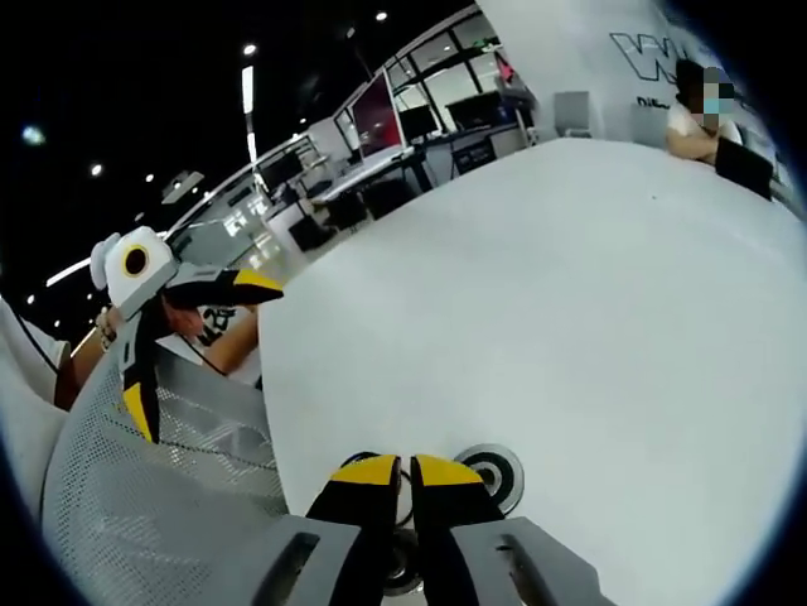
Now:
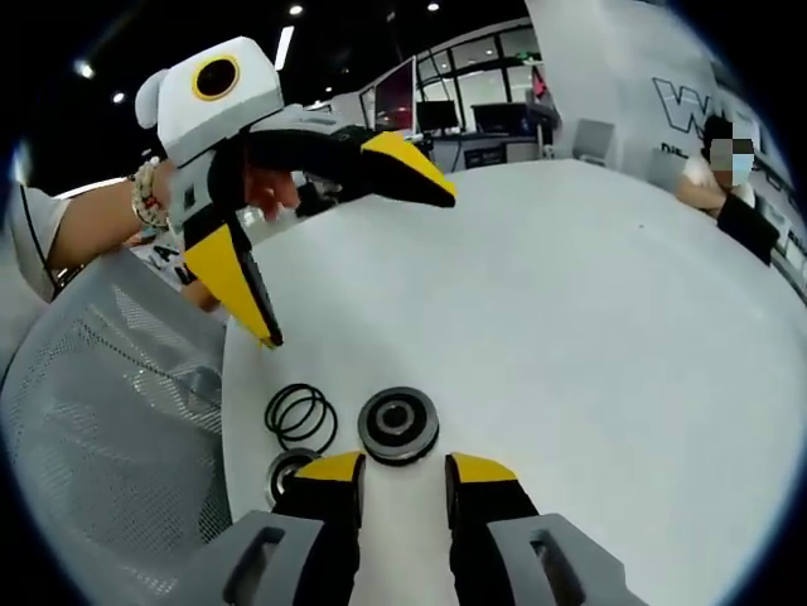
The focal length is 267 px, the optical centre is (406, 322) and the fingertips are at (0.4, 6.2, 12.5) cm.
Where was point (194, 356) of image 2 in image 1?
[227, 423]
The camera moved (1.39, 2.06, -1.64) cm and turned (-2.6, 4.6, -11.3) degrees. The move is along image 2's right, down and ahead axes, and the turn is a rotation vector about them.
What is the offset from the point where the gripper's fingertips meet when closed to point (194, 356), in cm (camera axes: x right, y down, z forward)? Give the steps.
In image 1: (227, 423)
Lens distortion: too large to triangulate
Depth by eye ≈ 21.7 cm
Right of the camera ≈ -22.5 cm
Down from the camera ≈ 3.7 cm
Offset = (right, down, depth) - fingertips = (-22.5, 3.7, 21.7) - (0.4, 6.2, 12.5) = (-22.9, -2.5, 9.2) cm
If I closed now, would that point be between the fingertips? no
